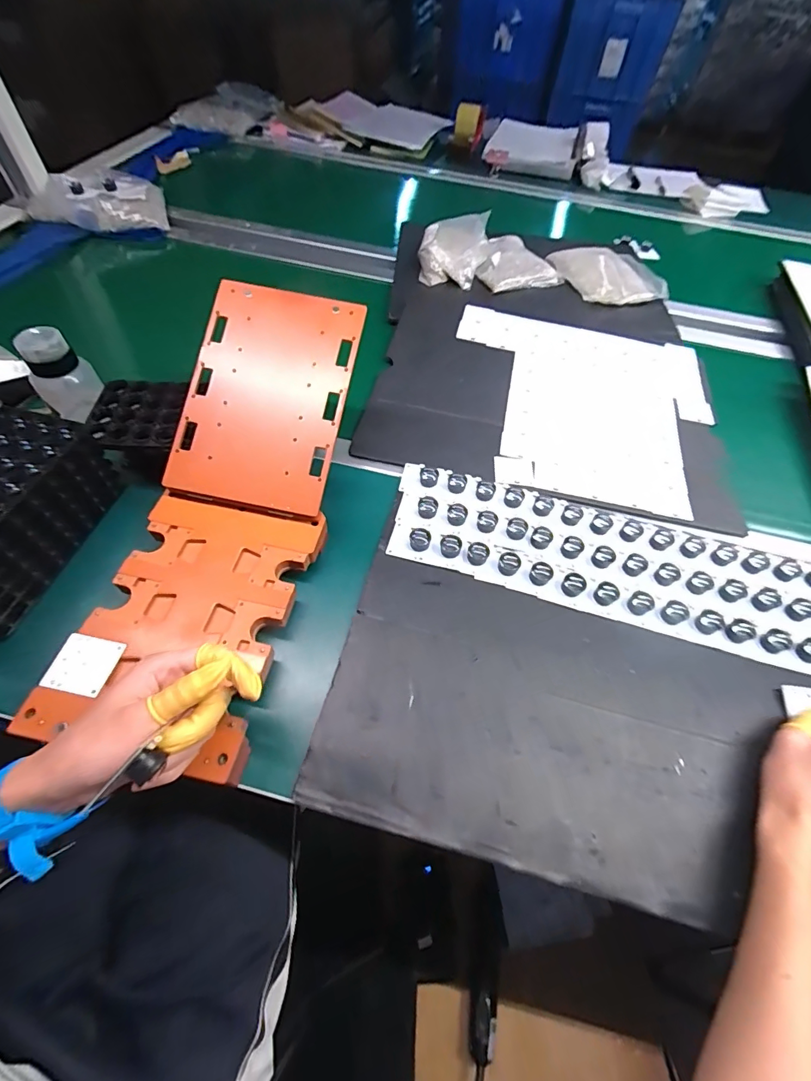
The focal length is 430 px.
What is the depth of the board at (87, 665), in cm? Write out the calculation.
Endpoints: (38, 686), (125, 645)
Physical size ~ 7.8 cm
Size in pixels = sqrt((125 - 38)**2 + (686 - 645)**2) = 96 px
Depth = focal length * physical size / size in pixels = 430 * 7.8 / 96 = 34.9 cm
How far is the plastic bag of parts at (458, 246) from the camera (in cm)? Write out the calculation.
Endpoints: (464, 215), (464, 290)
Physical size ~ 13.5 cm
Size in pixels = 290 - 215 = 75 px
Depth = focal length * physical size / size in pixels = 430 * 13.5 / 75 = 77.4 cm
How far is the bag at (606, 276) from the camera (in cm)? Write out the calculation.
Endpoints: (557, 274), (665, 281)
Physical size ~ 20.0 cm
Size in pixels = sqrt((665 - 557)**2 + (281 - 274)**2) = 108 px
Depth = focal length * physical size / size in pixels = 430 * 20.0 / 108 = 79.6 cm
